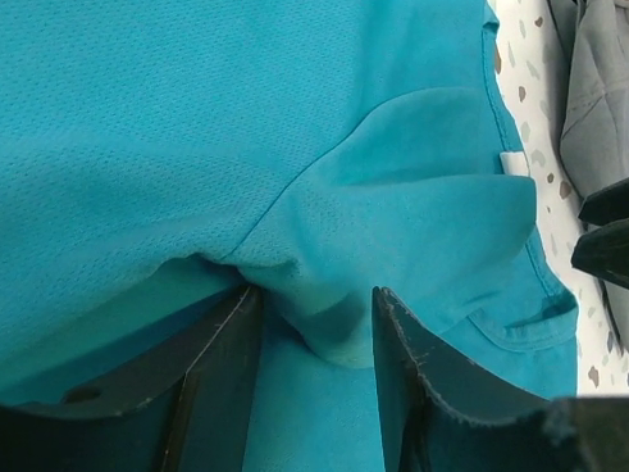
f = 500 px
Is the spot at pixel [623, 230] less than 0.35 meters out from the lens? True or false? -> True
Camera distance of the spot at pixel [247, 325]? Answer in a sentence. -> The spot at pixel [247, 325] has a depth from the camera of 0.122 meters.
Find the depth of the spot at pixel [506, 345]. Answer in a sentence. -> The spot at pixel [506, 345] has a depth from the camera of 0.246 meters.
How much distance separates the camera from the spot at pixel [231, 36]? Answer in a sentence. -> The estimated depth of the spot at pixel [231, 36] from the camera is 0.143 meters.
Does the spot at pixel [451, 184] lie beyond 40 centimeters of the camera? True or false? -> False
